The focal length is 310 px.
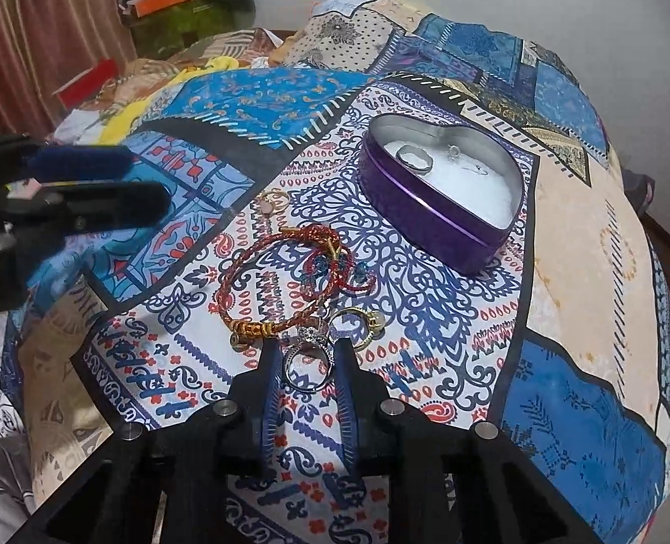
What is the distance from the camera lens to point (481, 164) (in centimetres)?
17.3

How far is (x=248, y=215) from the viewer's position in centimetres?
17.5

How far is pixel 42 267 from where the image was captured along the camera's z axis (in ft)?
0.480

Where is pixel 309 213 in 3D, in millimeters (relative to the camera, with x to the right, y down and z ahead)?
(-14, -33, 172)

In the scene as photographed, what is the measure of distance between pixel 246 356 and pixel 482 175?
0.163 meters

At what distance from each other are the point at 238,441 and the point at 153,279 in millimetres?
117

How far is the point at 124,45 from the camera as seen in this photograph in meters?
1.088

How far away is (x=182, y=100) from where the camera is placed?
10.51 inches

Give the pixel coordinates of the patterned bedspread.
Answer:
(578,252)

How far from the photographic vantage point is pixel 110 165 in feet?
0.385

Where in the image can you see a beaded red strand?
[338, 272]

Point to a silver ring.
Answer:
(308,367)

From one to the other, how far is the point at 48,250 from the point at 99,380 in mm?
67

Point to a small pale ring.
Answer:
[275,199]

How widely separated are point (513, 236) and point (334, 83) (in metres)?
0.235

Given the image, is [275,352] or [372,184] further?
[372,184]

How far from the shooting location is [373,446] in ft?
0.224

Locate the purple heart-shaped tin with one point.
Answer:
[433, 222]

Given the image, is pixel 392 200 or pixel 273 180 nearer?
pixel 392 200

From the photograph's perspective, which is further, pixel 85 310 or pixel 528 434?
pixel 85 310

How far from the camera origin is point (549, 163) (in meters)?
0.229

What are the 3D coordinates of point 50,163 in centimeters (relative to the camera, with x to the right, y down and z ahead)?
(-12.7, -5.1, 8.9)

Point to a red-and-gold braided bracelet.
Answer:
(262,287)
